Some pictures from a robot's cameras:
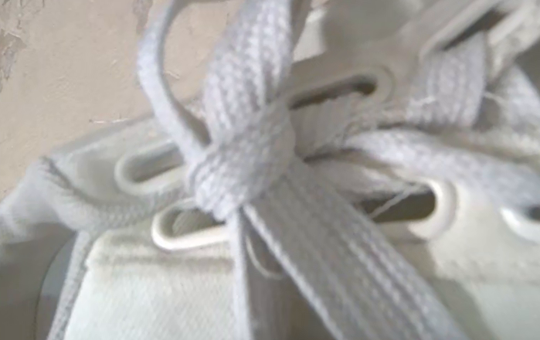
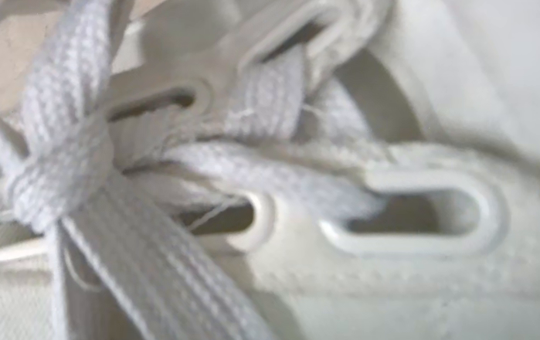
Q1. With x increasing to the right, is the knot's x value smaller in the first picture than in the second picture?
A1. no

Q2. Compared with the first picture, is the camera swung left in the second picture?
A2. no

